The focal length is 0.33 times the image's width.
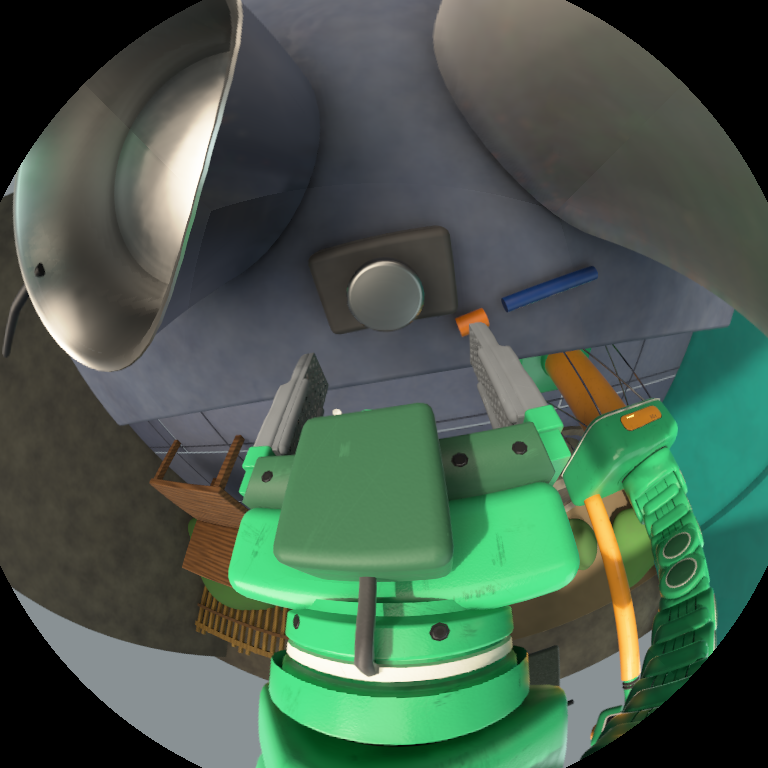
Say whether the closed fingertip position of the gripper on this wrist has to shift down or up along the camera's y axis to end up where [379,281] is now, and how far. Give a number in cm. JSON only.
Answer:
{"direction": "up", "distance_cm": 5.2}

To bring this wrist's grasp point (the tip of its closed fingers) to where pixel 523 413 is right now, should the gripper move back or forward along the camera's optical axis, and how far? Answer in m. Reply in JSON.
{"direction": "back", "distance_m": 0.073}

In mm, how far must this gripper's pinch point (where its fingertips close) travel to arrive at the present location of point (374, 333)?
112

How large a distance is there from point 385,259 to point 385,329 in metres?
0.052

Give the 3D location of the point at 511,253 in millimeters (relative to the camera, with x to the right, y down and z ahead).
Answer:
(122, -125, 202)

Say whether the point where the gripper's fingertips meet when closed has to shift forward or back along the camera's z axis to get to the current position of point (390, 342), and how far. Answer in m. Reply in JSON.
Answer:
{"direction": "forward", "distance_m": 0.112}

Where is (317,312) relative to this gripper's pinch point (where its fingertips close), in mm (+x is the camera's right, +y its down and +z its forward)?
(-73, -55, 90)

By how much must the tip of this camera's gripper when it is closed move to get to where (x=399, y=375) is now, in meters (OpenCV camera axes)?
(0.012, 0.007, 0.140)

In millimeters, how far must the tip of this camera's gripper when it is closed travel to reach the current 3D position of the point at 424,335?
117

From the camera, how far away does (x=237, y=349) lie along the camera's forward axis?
27.3 centimetres

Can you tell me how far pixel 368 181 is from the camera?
16.7 centimetres

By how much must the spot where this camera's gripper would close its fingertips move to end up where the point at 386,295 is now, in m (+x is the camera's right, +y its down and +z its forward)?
(-0.004, -0.044, 0.014)

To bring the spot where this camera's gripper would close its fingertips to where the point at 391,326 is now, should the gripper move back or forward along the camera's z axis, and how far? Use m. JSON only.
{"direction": "forward", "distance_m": 0.029}

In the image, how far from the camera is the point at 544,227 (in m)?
0.180

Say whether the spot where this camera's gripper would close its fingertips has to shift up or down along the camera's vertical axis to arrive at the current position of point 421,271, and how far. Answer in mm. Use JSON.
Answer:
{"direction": "up", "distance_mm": 73}

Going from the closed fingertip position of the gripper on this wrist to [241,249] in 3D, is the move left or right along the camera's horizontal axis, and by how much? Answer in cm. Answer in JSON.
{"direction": "left", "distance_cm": 10.0}

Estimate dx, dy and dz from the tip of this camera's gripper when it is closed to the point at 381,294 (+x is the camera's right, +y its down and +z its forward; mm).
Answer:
(-8, -45, 13)

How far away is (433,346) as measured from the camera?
0.271 meters

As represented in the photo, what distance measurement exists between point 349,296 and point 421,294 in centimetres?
5.0

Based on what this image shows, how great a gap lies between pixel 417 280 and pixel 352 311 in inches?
2.02
